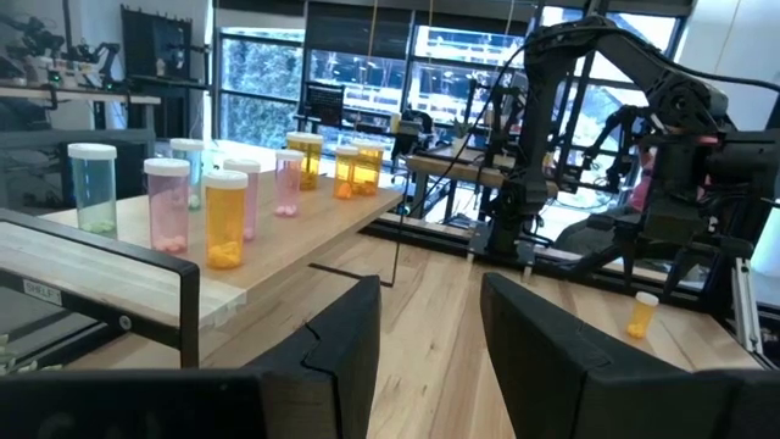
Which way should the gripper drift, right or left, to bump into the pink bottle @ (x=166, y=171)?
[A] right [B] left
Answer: B
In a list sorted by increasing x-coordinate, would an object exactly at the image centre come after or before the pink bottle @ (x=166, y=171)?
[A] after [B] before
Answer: A
